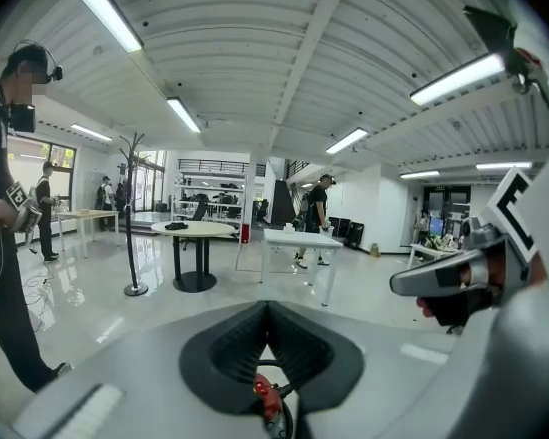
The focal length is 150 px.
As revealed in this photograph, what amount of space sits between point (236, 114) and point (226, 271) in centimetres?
290.1

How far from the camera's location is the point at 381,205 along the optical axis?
13.364 feet

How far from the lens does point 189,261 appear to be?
2.266m

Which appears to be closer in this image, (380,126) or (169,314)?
(169,314)

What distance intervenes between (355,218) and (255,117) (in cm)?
425.1

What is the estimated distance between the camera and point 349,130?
2.743 m

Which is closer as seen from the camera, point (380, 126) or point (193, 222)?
point (193, 222)

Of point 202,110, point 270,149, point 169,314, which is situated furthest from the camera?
point 270,149

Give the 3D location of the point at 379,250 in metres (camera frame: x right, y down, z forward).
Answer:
(3.271, 0.910, 4.135)

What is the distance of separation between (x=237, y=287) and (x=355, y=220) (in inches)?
178.81

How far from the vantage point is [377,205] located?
406.7 centimetres

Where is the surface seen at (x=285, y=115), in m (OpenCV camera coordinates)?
(0.222, -1.994, 2.623)

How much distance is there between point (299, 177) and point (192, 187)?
3.901 meters

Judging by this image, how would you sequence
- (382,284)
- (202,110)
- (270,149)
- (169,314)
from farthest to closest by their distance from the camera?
(270,149) → (202,110) → (382,284) → (169,314)

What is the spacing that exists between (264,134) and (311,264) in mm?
3190

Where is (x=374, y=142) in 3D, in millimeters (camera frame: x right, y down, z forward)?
(2093, -1644, 2727)

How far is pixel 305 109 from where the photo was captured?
7.678 ft

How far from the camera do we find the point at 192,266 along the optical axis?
82.44 inches

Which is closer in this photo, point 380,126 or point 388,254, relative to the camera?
point 380,126

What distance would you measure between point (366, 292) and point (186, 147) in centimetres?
539.0

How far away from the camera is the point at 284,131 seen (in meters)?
3.320

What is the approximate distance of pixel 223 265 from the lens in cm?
231.6

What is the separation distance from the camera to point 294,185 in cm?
614.8
